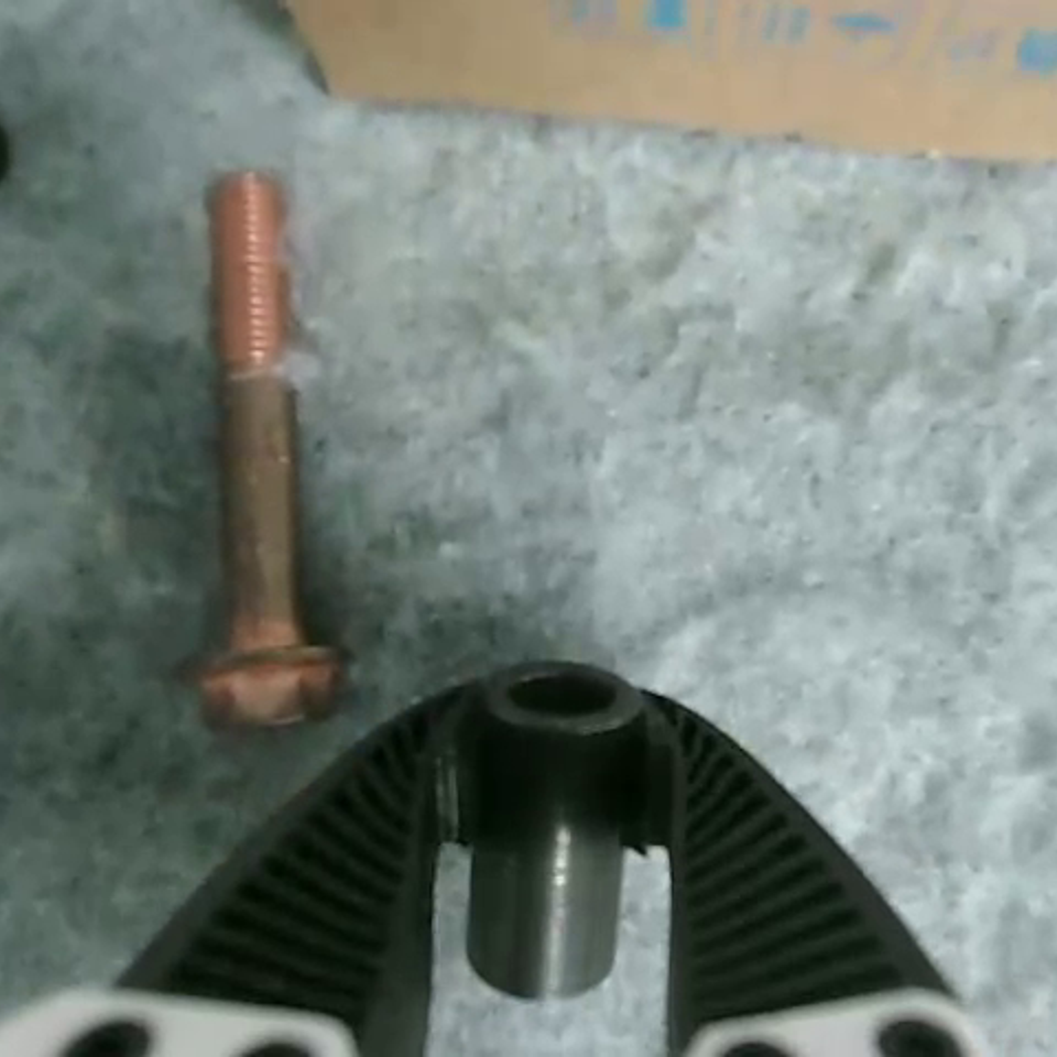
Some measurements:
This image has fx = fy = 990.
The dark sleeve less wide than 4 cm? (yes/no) Yes.
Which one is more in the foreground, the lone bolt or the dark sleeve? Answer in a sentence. Pretty sure it's the dark sleeve.
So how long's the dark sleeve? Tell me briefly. About 3.6 cm.
